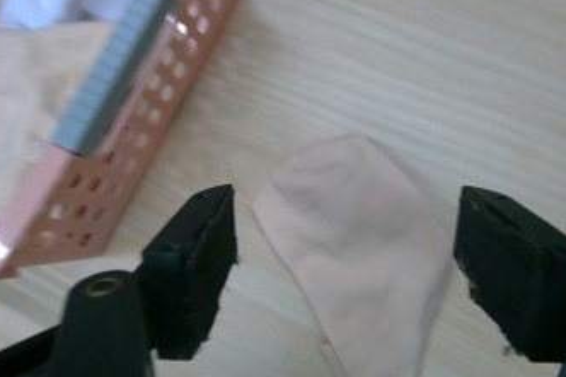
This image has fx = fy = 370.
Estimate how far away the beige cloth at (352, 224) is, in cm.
20.3
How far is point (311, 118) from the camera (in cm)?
22.2
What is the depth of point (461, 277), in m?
0.202
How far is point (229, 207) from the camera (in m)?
0.094
